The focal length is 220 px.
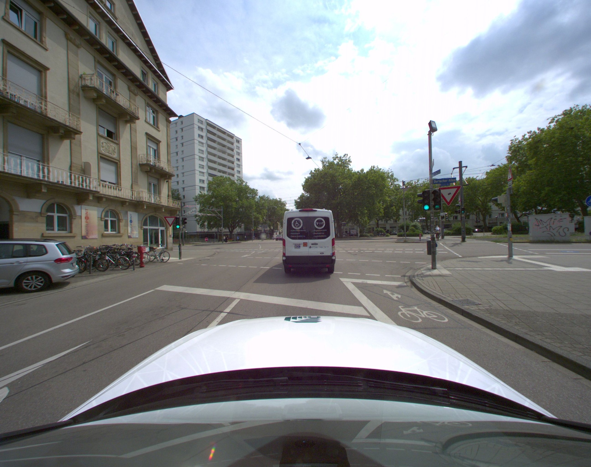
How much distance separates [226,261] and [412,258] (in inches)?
426

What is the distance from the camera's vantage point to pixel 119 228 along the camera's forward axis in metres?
17.7

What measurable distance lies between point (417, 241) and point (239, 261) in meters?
17.9

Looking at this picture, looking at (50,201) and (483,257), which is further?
(50,201)

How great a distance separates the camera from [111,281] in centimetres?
883

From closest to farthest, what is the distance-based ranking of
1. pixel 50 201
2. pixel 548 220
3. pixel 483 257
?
pixel 483 257 < pixel 50 201 < pixel 548 220

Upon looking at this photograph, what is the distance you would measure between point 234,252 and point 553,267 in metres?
20.1

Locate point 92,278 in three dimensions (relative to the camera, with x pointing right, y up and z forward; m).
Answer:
(-8.65, -1.89, 9.21)

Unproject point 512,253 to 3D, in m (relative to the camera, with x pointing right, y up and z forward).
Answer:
(11.94, -1.20, 12.41)

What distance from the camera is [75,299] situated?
615 cm

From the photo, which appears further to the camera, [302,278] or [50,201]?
[50,201]

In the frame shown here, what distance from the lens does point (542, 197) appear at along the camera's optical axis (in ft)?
125

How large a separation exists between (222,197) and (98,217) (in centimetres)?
5305

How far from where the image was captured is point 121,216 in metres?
17.9

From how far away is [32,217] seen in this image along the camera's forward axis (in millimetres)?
12032

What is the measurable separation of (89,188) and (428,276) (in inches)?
803

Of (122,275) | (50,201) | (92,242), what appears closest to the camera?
(122,275)

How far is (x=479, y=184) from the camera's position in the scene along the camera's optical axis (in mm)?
61542

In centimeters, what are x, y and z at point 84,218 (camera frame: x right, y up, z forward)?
(-1447, 89, 1487)

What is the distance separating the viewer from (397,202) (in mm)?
76445

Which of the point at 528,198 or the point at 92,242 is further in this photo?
the point at 528,198

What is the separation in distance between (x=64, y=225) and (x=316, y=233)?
1713 centimetres

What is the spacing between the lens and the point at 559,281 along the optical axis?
18.4 ft
